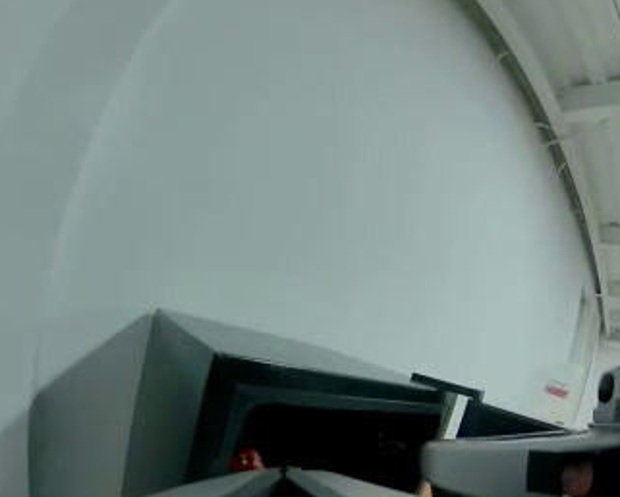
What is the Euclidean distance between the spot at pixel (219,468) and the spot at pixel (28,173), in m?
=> 0.462 m
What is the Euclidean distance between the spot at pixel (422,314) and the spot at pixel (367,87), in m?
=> 0.680 m
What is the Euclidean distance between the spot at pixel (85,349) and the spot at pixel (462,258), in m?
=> 1.152 m
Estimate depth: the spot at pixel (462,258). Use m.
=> 1.041 m
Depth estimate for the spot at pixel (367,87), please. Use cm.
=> 80.8 cm
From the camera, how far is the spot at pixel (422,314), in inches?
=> 35.0 in
